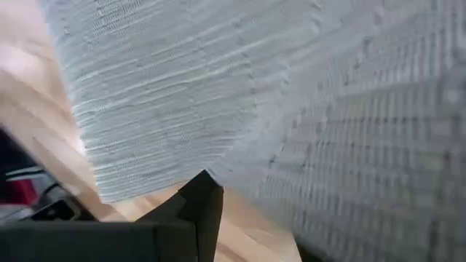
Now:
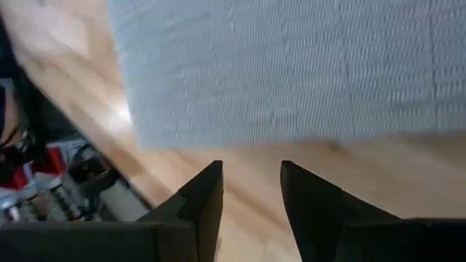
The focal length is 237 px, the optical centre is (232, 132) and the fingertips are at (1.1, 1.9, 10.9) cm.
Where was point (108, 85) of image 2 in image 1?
[69, 125]
